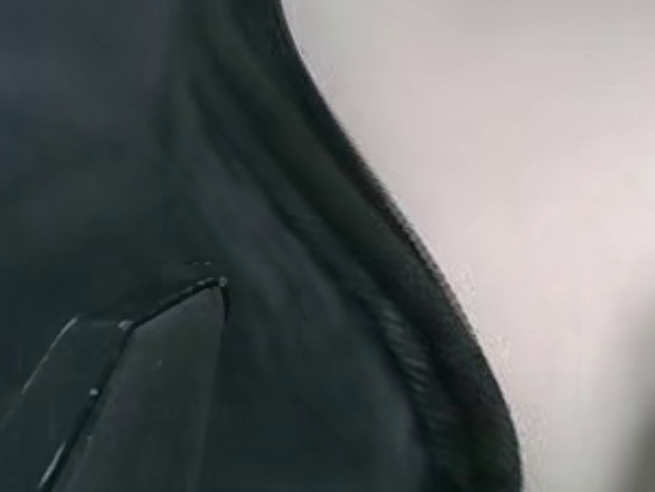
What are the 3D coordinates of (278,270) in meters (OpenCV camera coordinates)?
(-0.007, 0.003, 0.125)

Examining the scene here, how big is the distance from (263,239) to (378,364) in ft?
0.09

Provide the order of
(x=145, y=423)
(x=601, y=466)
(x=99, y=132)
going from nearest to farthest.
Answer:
1. (x=145, y=423)
2. (x=601, y=466)
3. (x=99, y=132)

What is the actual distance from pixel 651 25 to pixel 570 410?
78 millimetres

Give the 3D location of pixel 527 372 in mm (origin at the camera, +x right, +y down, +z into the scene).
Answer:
(27, 17, 117)

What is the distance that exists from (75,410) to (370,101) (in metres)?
0.09

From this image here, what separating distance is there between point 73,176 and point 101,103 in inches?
0.54

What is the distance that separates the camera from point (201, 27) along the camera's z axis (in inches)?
5.95

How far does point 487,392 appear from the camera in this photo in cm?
11.4

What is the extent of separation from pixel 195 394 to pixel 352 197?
4.5cm

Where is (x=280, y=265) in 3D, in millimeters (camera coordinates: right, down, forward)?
(-6, 3, 125)

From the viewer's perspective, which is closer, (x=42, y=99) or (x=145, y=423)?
(x=145, y=423)

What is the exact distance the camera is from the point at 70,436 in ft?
0.22

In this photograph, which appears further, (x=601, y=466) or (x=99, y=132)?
(x=99, y=132)

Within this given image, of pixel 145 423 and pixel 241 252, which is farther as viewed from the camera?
pixel 241 252

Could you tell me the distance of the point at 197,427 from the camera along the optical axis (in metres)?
0.10

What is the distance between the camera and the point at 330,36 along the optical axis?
0.16 meters

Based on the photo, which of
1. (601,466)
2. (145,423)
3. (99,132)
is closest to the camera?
(145,423)

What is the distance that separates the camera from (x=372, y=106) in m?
0.15

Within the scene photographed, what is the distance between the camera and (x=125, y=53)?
0.497 ft

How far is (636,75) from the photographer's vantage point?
146 mm

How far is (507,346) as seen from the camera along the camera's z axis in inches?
4.67
